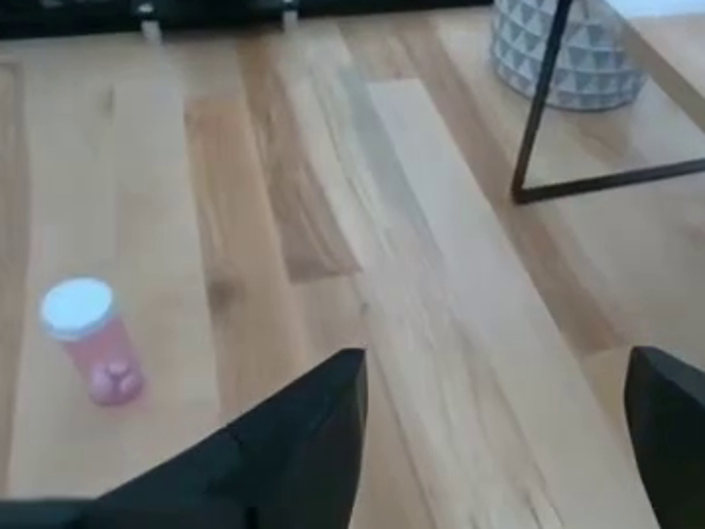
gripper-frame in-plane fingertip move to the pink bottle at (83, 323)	Left by 15.2cm, then down by 5.2cm
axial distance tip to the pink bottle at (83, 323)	12.9cm
